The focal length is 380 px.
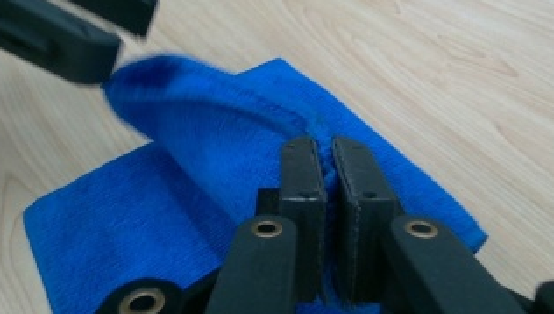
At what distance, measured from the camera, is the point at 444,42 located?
0.27 m

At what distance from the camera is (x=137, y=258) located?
172mm

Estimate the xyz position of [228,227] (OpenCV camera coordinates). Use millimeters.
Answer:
(-22, 31, 174)

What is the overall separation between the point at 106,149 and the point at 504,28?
0.29 m

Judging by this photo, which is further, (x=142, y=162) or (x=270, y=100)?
(x=142, y=162)

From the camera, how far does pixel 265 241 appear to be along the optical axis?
0.07 metres

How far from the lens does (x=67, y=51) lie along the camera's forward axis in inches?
5.09

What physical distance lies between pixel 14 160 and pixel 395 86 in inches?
9.18

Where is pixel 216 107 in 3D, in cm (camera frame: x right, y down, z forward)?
(-2.0, -1.7, 12.8)

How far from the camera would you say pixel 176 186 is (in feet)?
0.63

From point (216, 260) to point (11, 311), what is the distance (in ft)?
0.30

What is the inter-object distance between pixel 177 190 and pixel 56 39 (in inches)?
3.46

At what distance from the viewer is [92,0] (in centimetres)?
16.0

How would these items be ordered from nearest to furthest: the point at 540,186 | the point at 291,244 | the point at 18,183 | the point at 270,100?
the point at 291,244, the point at 270,100, the point at 540,186, the point at 18,183

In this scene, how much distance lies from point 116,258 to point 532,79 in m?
0.26

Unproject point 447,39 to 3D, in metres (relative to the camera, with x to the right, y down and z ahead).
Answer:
(0.124, -0.086, 0.270)

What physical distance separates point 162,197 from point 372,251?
5.37 inches

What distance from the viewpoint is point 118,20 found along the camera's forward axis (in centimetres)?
16.4

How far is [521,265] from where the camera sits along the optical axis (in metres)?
0.17

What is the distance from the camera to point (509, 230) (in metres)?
0.18

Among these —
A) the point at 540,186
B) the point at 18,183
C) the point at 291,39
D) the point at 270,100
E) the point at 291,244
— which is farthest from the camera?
the point at 291,39

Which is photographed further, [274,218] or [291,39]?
[291,39]
